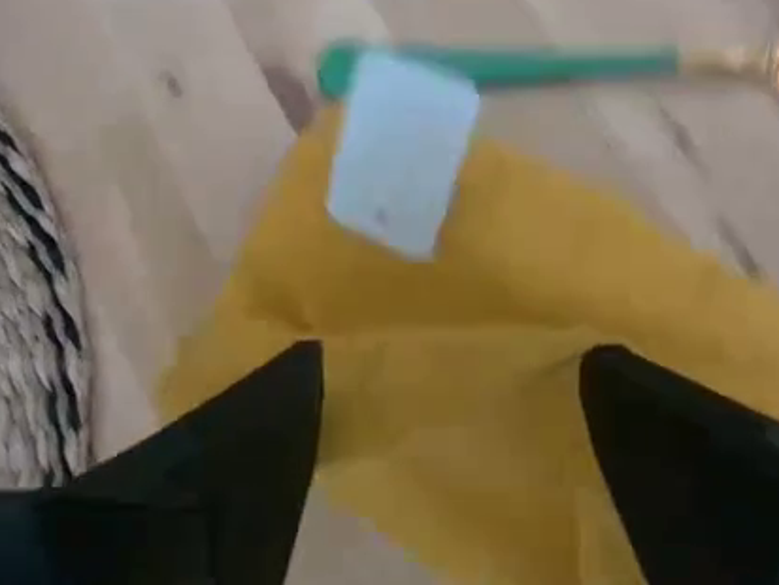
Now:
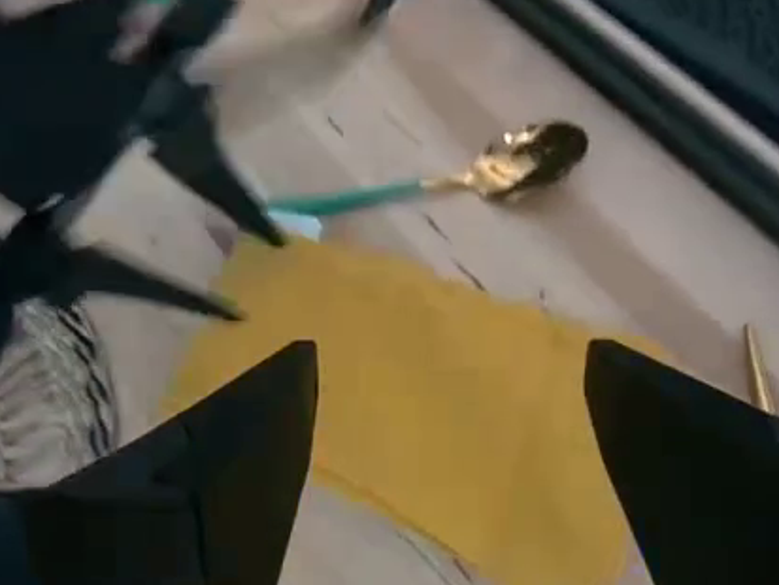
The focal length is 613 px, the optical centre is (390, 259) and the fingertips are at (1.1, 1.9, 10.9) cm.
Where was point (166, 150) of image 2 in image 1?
out of view
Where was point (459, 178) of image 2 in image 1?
[746, 58]
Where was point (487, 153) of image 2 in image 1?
out of view
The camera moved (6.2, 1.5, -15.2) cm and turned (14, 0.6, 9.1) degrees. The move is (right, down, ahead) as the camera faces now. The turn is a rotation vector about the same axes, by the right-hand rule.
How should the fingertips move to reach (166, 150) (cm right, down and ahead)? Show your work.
In image 1: out of view, so can't triangulate
Depth by eye ≈ 25.8 cm
Right of the camera = (x − centre x) × depth / focal length = (166 − 390) × 25.8 / 613 = -9.4 cm
Down from the camera = (y − centre y) × depth / focal length = (150 − 259) × 25.8 / 613 = -4.6 cm
Offset = (right, down, depth) − fingertips = (-9.4, -4.6, 25.8) − (1.1, 1.9, 10.9) = (-10.5, -6.5, 14.9) cm
Between the fingers? no
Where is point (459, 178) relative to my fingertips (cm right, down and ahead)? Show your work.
In image 1: (746, 58)
Lens distortion: small
With the camera's turn undone = (746, 58) rotated by (-14, -0.6, -9.1) degrees = (695, 166)
Parallax in x = 695 − 459 = 236 px
Pixels from centre = 695 − 390 = 305 px
Depth = (focal length × move right − pixels from centre × move ahead) / parallax = (613 × 6.2 − 305 × (-15.2)) / 236 = (3800.6 − (-4636)) / 236 = 8436.6 / 236 = 35.7 cm
Right of the camera = (x − centre x) × depth / focal length = (459 − 390) × 35.7 / 613 = 4.0 cm
Down from the camera = (y − centre y) × depth / focal length = (178 − 259) × 35.7 / 613 = -4.7 cm
Offset = (right, down, depth) − fingertips = (4.0, -4.7, 35.7) − (1.1, 1.9, 10.9) = (2.9, -6.6, 24.8) cm
Between the fingers? no
